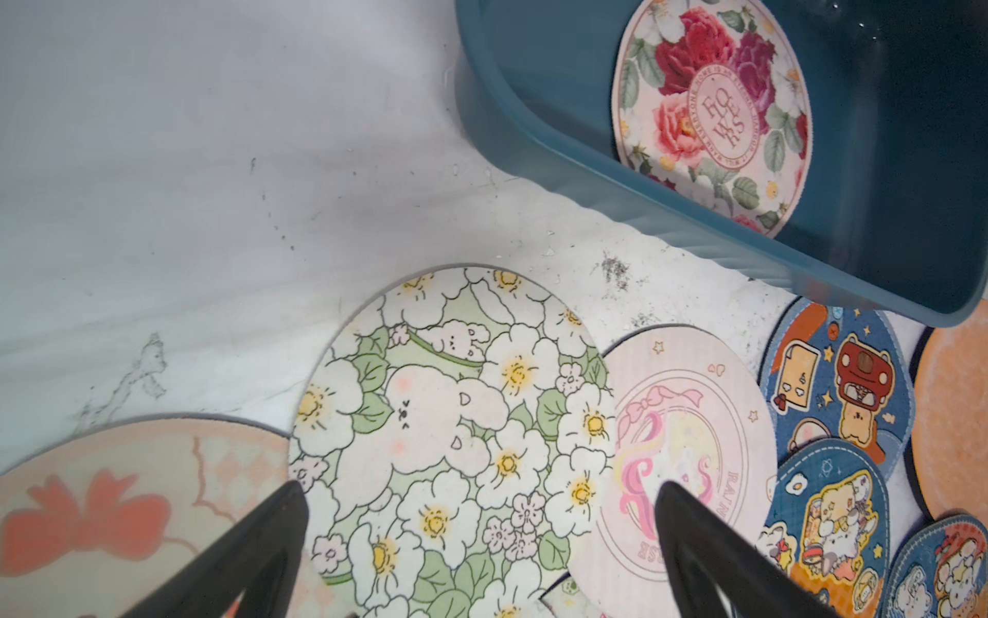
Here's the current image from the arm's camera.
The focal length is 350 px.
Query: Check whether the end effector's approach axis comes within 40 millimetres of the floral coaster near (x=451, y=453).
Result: No.
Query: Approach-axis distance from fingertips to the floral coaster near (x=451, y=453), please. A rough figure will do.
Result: Approximately 0.07 metres.
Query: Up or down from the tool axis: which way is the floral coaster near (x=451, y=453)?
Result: Down.
